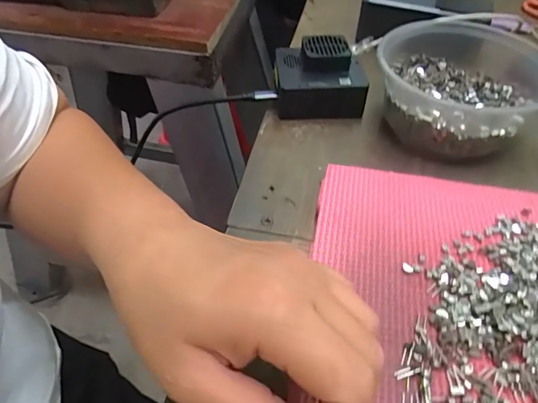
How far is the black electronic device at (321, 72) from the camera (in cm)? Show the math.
Endpoints: (275, 81), (368, 82)
Actual size ≈ 8.5 cm
Size in pixels = √((368 - 275)² + (82 - 81)²) = 93 px
Focal length ≈ 420 px
Depth = focal length · actual size / size in pixels = 420 · 8.5 / 93 = 38.4 cm
